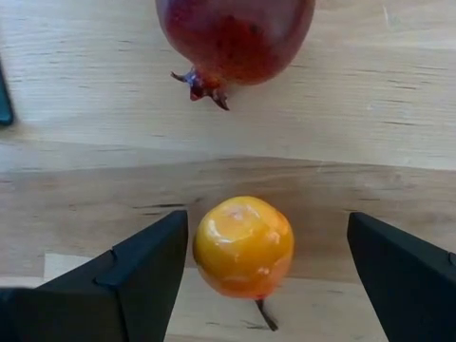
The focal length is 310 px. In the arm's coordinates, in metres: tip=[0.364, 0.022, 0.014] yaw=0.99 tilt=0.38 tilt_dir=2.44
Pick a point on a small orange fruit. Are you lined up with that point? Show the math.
Small orange fruit: at (243, 244)
Where the gripper would land: (266, 227)
Offset right in the image ≈ -0.009 m
Offset up in the image ≈ -0.002 m
Image right, in the arm's axes = (cos(yaw), sin(yaw)) = (cos(0.99), sin(0.99)) = (0.549, 0.836)
Image up, in the arm's axes = (-sin(yaw), cos(yaw)) = (-0.836, 0.549)
Move = offset right × image right + offset up × image up = -0.009 × (0.549, 0.836) + (-0.002) × (-0.836, 0.549) = (-0.003, -0.009) m
New position = tip + move = (0.364, 0.022) + (-0.003, -0.009) = (0.361, 0.013) m
Distance to move = √((-0.003)² + (-0.009)²) = 0.009 m
Lined up (within 0.02 m)? 0.009 < 0.02, so yes
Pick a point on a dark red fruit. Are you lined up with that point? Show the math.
Dark red fruit: at (236, 38)
Where the gripper would land: (266, 227)
Offset right in the image ≈ -0.013 m
Offset up in the image ≈ 0.054 m
Image right, in the arm's axes = (cos(yaw), sin(yaw)) = (cos(0.99), sin(0.99)) = (0.549, 0.836)
Image up, in the arm's axes = (-sin(yaw), cos(yaw)) = (-0.836, 0.549)
Move = offset right × image right + offset up × image up = -0.013 × (0.549, 0.836) + 0.054 × (-0.836, 0.549) = (-0.052, 0.019) m
New position = tip + move = (0.364, 0.022) + (-0.052, 0.019) = (0.312, 0.041) m
Distance to move = √((-0.052)² + 0.019²) = 0.055 m
Lined up (within 0.02 m)? 0.055 ≥ 0.02, so no
